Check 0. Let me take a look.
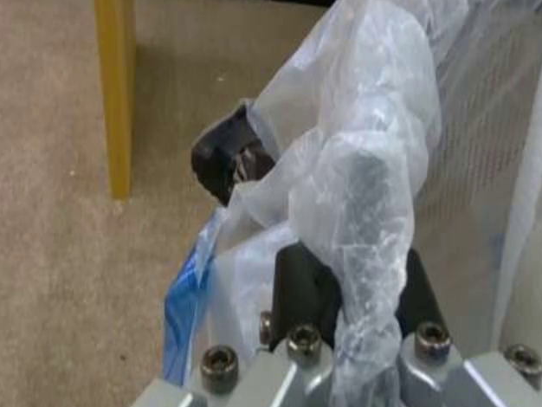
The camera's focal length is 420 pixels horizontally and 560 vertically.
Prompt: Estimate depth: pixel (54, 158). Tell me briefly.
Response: It's roughly 699 mm from the lens.

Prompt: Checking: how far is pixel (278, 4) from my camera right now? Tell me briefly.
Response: Close to 1194 mm.

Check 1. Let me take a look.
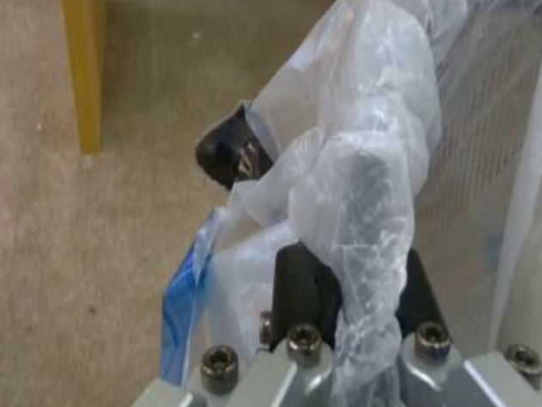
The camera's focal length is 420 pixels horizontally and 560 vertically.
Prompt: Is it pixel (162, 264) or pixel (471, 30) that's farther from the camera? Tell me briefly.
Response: Pixel (162, 264), by depth.

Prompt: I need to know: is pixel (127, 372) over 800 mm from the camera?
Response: no

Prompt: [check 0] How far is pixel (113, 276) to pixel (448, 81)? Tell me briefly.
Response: Somewhere around 501 mm.

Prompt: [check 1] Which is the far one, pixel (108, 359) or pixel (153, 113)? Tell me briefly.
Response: Pixel (153, 113) is more distant.

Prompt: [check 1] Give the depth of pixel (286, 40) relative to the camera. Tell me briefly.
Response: Maybe 939 mm.

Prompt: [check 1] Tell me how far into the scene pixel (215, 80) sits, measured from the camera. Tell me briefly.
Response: I'd estimate 791 mm.

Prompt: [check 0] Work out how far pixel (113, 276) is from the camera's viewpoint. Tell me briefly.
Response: I'd say 564 mm.

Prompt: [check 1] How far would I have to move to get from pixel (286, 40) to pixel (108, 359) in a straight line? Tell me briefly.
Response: 658 mm or so.

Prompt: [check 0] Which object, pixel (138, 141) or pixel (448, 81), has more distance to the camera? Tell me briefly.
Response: Pixel (138, 141), by depth.

